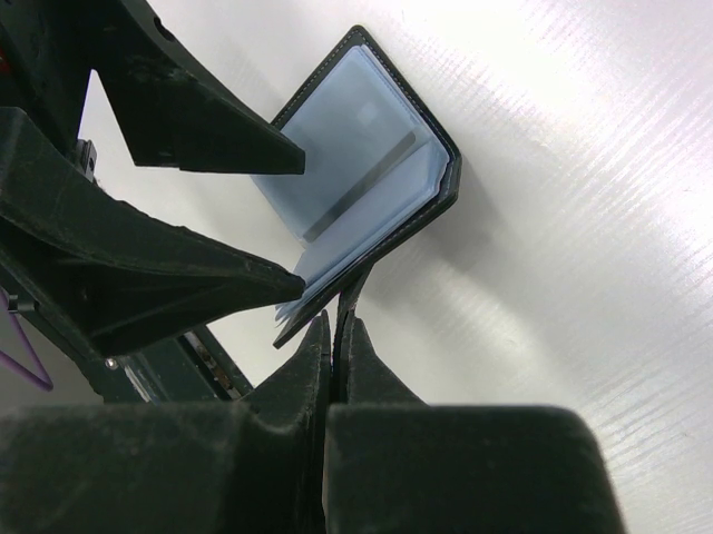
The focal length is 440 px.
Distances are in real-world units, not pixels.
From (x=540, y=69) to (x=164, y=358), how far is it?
1.041 ft

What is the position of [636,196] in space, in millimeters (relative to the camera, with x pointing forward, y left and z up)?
(179, -114, 30)

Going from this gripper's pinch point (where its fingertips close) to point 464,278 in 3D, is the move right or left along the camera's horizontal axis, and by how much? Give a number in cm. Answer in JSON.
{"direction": "right", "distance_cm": 5.8}

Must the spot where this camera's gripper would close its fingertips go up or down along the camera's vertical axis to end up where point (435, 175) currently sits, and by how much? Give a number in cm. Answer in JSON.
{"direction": "up", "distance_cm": 5.5}

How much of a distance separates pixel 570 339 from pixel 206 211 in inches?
9.14

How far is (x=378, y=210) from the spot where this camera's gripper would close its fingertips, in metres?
0.056

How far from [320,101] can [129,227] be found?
5.64 inches

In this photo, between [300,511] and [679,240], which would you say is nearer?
[300,511]

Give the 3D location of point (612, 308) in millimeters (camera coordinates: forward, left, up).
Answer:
(189, -110, -17)

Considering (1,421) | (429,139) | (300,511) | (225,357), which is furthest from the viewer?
(225,357)

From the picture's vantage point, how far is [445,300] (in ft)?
0.738

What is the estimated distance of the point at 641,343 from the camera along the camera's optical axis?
0.186 metres

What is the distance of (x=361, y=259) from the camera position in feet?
0.538

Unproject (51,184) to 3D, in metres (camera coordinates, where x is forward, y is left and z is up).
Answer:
(0.094, 0.067, 0.019)

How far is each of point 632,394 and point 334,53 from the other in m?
0.217

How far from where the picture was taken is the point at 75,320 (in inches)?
5.13

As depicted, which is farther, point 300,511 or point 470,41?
point 470,41

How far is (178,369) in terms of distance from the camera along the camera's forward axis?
13.11 inches

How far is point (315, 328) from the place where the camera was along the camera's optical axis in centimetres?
13.0

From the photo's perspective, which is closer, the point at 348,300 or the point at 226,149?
the point at 348,300

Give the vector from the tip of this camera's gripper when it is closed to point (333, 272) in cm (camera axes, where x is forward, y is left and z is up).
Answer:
(2.6, 0.4, 1.9)

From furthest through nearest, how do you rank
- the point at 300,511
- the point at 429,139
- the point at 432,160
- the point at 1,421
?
the point at 429,139
the point at 432,160
the point at 300,511
the point at 1,421

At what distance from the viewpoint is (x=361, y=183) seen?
0.744 ft

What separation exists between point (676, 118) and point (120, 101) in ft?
0.708

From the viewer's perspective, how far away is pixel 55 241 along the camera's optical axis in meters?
0.096

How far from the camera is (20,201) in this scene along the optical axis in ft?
0.277

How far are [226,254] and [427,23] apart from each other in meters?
0.148
